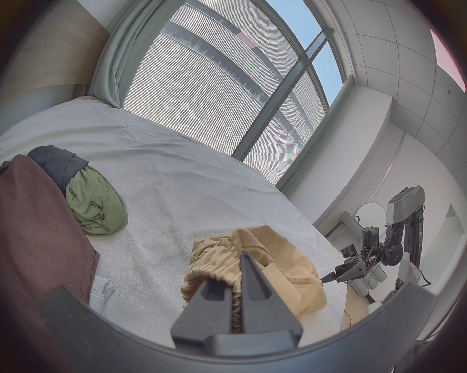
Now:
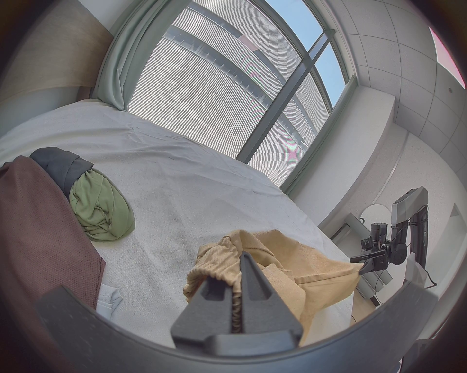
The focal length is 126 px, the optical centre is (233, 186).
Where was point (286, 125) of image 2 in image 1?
[283, 123]
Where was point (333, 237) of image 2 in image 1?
[327, 235]
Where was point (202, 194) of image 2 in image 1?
[194, 191]
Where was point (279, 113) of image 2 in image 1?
[275, 110]
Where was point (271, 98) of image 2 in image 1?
[268, 96]
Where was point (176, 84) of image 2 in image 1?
[172, 82]
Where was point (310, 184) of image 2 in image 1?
[306, 182]
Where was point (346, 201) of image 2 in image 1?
[342, 199]
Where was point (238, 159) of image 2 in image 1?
[233, 156]
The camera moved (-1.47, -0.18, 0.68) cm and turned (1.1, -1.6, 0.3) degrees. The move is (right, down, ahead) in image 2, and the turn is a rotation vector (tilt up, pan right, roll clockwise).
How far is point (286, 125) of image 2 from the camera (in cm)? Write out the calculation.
Match in image 1: (283, 123)
Lens distortion: too large to triangulate
Depth by eye ~ 145.9 cm
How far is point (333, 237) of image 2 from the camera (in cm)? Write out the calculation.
Match in image 1: (327, 235)
Lens distortion: too large to triangulate
Depth by eye ~ 186.0 cm
